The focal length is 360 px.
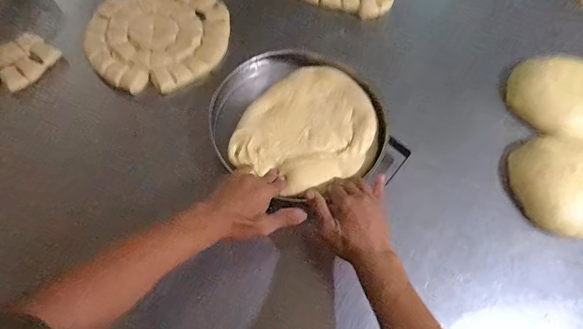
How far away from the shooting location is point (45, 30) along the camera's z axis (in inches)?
31.12

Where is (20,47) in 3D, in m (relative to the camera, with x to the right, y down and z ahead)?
(-0.568, -0.243, 0.736)

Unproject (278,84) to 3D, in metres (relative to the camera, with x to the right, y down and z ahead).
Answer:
(-0.029, -0.158, 0.738)

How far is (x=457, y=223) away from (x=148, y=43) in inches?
27.65

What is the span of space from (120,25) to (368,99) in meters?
0.546

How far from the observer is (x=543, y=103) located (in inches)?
28.59

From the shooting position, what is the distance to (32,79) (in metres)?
0.731

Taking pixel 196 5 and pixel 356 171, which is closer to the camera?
pixel 356 171

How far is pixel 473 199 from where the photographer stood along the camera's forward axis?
2.192 ft

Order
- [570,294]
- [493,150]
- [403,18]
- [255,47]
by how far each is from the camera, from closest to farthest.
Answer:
[570,294] < [493,150] < [255,47] < [403,18]

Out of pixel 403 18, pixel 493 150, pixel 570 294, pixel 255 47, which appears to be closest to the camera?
pixel 570 294

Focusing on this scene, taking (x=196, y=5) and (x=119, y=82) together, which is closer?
(x=119, y=82)

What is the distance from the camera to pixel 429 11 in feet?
3.826

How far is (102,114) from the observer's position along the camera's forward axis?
0.725 metres

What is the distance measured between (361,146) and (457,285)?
274 millimetres

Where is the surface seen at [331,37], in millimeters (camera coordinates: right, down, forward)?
(88, -288, 858)

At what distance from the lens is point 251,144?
65.6 cm

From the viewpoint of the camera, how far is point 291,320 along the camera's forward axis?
555mm

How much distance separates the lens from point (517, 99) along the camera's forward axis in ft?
2.472

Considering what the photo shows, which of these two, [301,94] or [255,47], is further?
[255,47]

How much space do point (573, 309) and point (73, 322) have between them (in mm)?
703

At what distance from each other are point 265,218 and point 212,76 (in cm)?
38.0

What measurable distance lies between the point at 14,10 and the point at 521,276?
1193 millimetres
